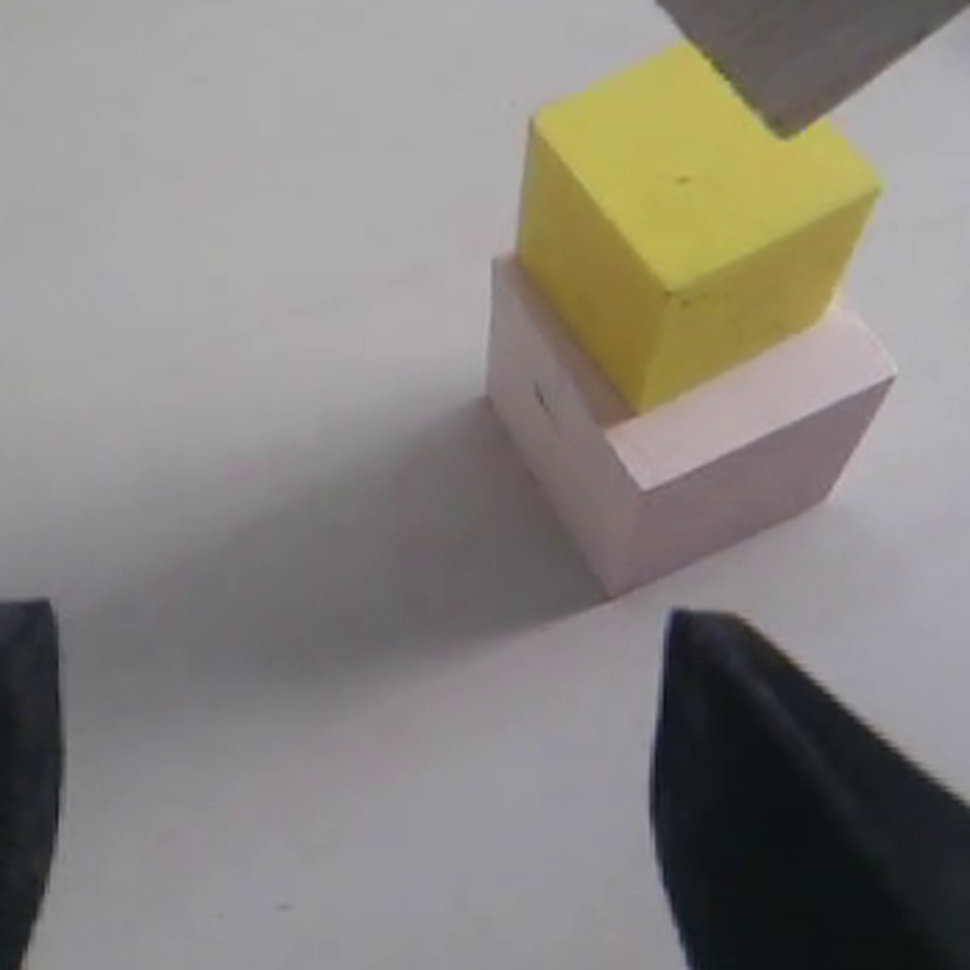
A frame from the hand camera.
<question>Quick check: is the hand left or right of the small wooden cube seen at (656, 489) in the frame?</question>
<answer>Left</answer>
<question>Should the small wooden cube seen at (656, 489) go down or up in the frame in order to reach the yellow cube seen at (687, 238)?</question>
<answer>Up</answer>
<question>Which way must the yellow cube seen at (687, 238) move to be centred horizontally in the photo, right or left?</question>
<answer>Left</answer>
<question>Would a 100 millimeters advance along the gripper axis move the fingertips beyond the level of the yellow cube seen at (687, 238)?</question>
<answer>No</answer>
